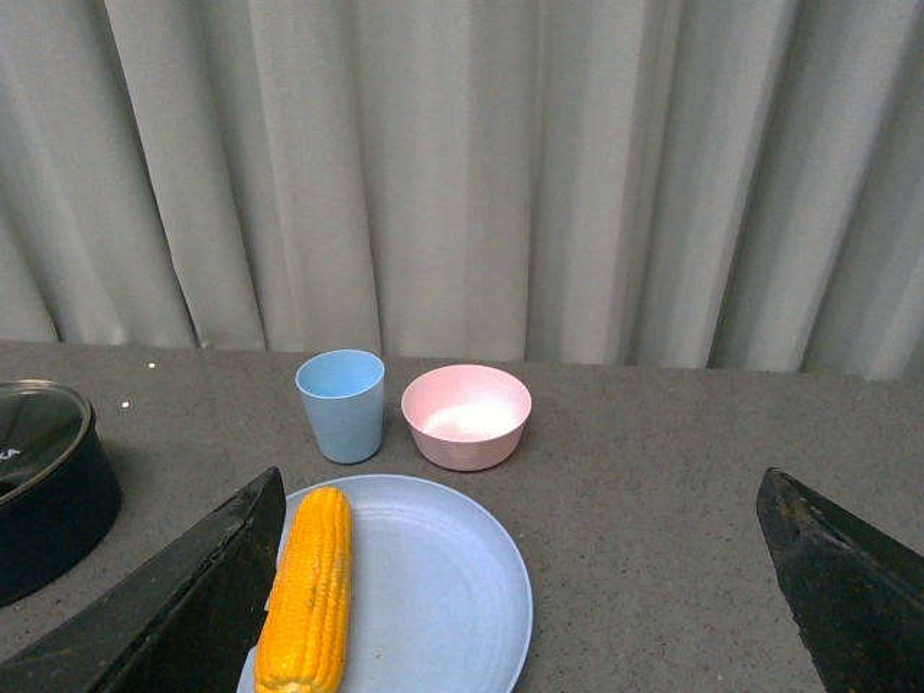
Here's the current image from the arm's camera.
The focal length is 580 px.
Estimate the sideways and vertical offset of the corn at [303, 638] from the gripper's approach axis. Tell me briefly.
Go 9.8 cm to the left and 23.2 cm down.

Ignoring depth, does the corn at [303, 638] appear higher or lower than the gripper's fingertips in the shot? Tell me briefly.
The corn at [303, 638] is lower in the shot.

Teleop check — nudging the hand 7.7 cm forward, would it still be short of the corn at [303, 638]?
yes

